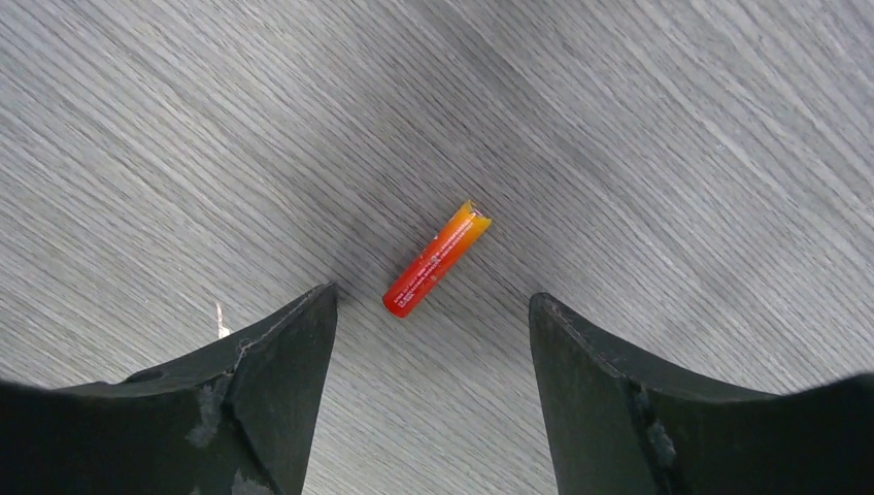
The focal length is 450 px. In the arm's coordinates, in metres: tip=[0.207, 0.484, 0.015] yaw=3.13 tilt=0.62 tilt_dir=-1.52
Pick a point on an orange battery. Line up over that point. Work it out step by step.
Orange battery: pixel (468, 224)
Going straight down, the gripper lands at: (430, 296)
Offset right in the picture ≈ 0.012 m
Offset up in the picture ≈ 0.026 m
Picture right, in the arm's axes = (cos(yaw), sin(yaw)) = (cos(3.13), sin(3.13)) = (-1.000, 0.012)
Picture up, in the arm's axes = (-sin(yaw), cos(yaw)) = (-0.012, -1.000)
Move = offset right × picture right + offset up × picture up = 0.012 × (-1.000, 0.012) + 0.026 × (-0.012, -1.000) = (-0.012, -0.026) m
Target = tip + move = (0.207, 0.484) + (-0.012, -0.026) = (0.195, 0.458) m
Length of the move = √((-0.012)² + (-0.026)²) = 0.029 m
Lined up already (within 0.02 m)? 0.029 ≥ 0.02, so no
